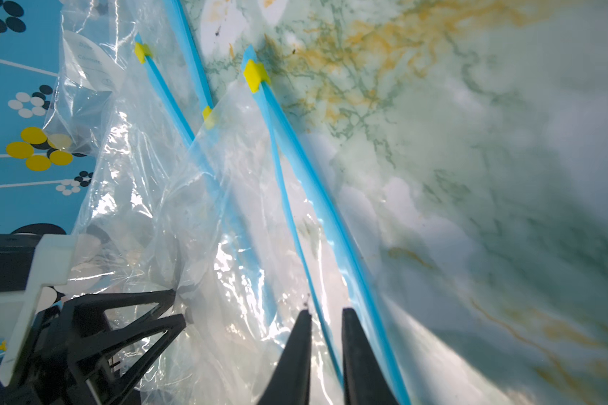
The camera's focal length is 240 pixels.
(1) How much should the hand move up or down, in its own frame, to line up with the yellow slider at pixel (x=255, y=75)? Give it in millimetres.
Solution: up by 79 mm
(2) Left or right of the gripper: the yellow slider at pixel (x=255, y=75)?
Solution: left
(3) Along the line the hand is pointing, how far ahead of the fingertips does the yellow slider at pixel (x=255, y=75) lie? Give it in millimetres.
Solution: about 80 mm
